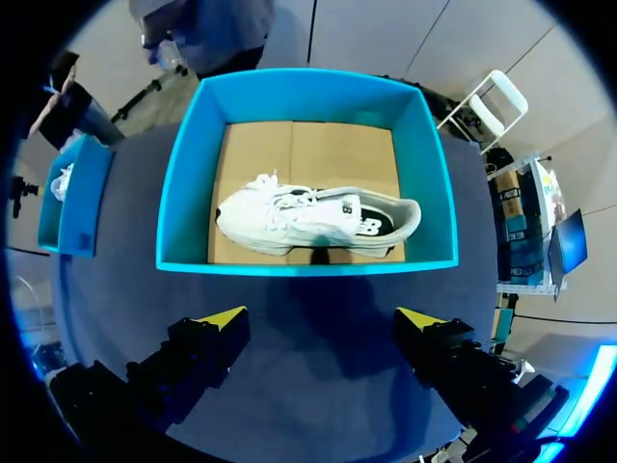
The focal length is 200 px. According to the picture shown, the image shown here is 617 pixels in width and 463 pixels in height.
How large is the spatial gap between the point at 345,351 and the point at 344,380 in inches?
2.62

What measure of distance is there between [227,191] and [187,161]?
10.8 cm

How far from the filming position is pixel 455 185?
39.7cm

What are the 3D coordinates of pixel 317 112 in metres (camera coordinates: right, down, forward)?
(-0.008, -0.241, 0.339)

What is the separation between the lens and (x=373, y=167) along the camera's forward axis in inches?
14.50

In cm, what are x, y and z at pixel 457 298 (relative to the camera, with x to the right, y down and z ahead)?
(29.9, 13.5, 36.1)

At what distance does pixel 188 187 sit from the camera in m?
0.242

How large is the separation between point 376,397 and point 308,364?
17.5cm

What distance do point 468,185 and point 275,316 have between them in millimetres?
526

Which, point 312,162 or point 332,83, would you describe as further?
point 312,162

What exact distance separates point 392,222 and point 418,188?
7.5cm

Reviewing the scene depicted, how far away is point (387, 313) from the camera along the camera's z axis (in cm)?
34.0

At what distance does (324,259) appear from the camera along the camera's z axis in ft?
1.110

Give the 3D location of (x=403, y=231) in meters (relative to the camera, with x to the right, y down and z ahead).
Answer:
(0.103, -0.007, 0.242)

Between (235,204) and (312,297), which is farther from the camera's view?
(312,297)

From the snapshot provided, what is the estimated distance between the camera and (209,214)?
1.054ft

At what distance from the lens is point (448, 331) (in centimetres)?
7.7

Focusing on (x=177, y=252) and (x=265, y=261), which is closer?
(x=177, y=252)

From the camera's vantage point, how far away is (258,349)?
1.006ft

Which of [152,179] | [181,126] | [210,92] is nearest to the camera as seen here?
[181,126]

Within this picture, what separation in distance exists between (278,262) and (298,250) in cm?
4.0

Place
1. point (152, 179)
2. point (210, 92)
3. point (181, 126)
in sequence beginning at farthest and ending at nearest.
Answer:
point (152, 179) → point (210, 92) → point (181, 126)

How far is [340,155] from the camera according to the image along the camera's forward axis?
36.4 centimetres
